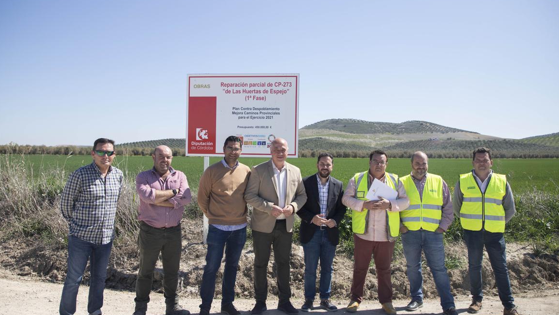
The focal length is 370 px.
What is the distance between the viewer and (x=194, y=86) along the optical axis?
6.73 m

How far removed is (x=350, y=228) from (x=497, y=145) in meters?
83.3

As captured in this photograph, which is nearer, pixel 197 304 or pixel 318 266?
pixel 197 304

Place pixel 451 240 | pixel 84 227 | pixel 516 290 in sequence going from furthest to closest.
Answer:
1. pixel 451 240
2. pixel 516 290
3. pixel 84 227

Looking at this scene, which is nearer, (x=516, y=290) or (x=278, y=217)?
(x=278, y=217)

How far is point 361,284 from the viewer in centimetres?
499

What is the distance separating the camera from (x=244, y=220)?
188 inches

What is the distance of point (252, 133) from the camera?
6643mm

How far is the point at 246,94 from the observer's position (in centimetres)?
666

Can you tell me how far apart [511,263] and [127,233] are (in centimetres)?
691

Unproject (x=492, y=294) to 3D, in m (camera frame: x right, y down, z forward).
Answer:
(3.39, 2.18, 5.90)

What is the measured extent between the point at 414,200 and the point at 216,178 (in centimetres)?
257

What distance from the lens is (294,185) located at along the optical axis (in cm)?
486

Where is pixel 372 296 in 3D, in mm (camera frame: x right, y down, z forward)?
(1447, 2176, 5789)

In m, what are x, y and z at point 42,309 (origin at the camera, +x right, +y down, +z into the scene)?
(-3.04, 1.95, 4.75)

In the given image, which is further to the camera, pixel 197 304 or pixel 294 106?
pixel 294 106

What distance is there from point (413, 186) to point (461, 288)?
246cm

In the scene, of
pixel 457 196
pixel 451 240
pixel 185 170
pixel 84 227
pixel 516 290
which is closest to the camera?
pixel 84 227

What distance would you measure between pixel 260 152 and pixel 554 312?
4.77 meters

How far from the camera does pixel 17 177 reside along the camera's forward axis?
890cm

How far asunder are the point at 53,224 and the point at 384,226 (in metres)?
6.28

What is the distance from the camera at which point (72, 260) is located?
4154 millimetres

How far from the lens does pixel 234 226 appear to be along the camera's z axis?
4645 mm
